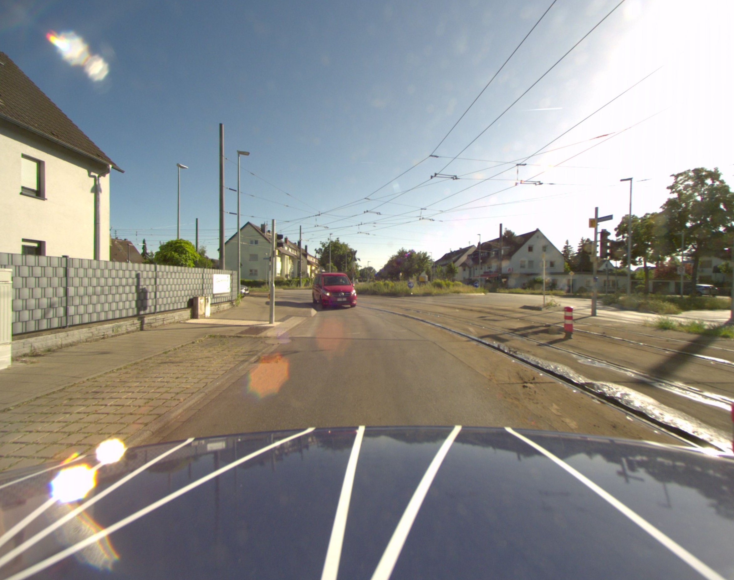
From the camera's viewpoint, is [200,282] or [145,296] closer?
[145,296]

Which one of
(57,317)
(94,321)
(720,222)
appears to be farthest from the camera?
(720,222)

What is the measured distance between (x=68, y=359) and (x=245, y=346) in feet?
10.7

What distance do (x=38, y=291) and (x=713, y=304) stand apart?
30.8 metres

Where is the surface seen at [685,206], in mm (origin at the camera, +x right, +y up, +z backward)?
(32872, 8666, -29894)

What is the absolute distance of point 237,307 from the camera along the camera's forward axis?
45.5ft

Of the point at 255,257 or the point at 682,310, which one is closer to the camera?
the point at 682,310

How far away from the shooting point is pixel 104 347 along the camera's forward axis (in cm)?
637

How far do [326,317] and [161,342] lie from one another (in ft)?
21.0

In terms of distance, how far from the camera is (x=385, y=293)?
1037 inches

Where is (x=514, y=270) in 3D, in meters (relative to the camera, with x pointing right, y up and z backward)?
(26.03, 3.40, -50.83)

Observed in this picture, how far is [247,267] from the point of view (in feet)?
172

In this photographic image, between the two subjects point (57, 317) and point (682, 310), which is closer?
point (57, 317)

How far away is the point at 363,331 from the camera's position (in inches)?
358

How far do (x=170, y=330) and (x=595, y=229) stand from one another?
16.1 meters

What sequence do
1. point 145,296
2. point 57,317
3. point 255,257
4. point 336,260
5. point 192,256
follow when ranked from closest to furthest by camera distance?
1. point 57,317
2. point 145,296
3. point 192,256
4. point 255,257
5. point 336,260

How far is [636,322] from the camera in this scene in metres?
11.6

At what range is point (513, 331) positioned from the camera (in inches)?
360

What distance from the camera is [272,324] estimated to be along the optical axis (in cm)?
974

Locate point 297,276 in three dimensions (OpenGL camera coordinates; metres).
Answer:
(-14.62, 2.75, -59.02)

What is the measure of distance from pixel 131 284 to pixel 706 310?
1074 inches

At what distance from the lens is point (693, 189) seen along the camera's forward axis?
30070mm

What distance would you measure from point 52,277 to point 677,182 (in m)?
48.2
